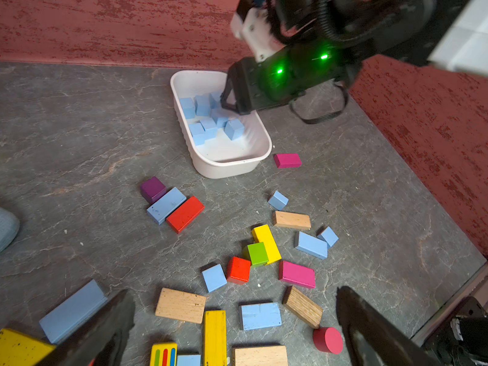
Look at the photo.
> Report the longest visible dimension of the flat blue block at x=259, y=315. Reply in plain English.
Looks like 0.060 m.
